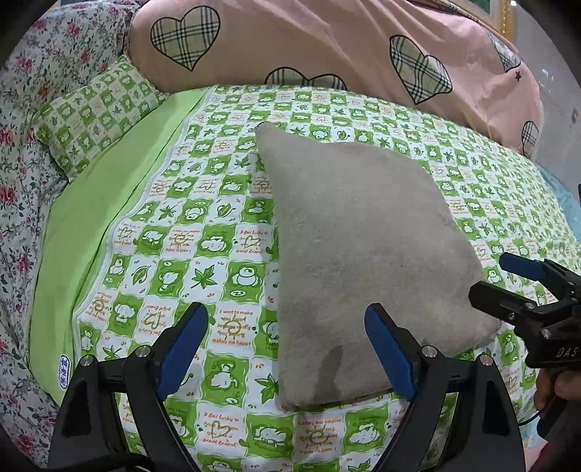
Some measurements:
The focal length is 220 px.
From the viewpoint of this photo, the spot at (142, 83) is 42.7cm away.
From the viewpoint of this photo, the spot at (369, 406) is 15.6cm away.
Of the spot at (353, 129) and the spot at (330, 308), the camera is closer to the spot at (330, 308).
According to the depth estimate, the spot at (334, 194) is 22.6cm from the camera.
